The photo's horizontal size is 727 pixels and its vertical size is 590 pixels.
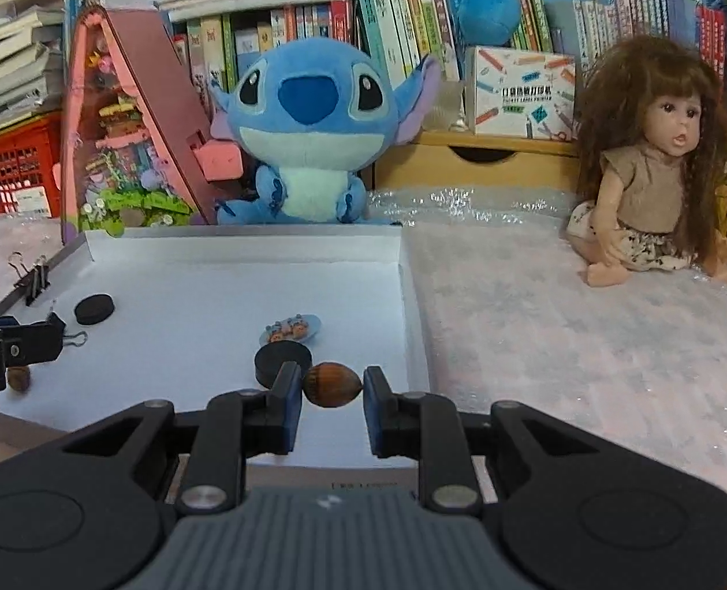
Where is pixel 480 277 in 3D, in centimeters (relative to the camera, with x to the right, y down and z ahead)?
(9.7, -1.4, 34.6)

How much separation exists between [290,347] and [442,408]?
171 millimetres

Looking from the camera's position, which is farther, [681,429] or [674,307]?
[674,307]

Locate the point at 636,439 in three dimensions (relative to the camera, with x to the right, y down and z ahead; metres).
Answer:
(0.156, 0.083, 0.199)

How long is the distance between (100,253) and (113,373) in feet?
0.570

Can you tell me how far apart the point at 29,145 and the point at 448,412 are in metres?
0.576

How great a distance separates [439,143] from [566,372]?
0.920ft

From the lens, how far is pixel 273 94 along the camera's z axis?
30.9 cm

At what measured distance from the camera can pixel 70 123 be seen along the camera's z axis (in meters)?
0.310

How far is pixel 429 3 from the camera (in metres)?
0.407

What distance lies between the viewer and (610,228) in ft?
1.097

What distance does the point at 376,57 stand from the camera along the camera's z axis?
1.396 feet

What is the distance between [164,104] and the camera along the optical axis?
1.098ft

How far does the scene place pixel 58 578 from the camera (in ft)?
0.110

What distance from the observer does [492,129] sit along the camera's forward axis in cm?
42.7

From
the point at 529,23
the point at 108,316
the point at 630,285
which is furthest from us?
the point at 529,23

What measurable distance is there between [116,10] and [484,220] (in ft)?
1.345

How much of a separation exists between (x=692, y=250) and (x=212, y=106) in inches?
20.80

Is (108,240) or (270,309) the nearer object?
(270,309)

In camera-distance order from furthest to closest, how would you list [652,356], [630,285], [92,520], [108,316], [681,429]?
1. [630,285]
2. [108,316]
3. [652,356]
4. [681,429]
5. [92,520]

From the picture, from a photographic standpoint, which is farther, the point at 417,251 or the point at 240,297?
the point at 417,251

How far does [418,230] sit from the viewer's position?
16.38 inches

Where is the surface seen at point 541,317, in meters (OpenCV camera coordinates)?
(0.131, 0.018, 0.298)
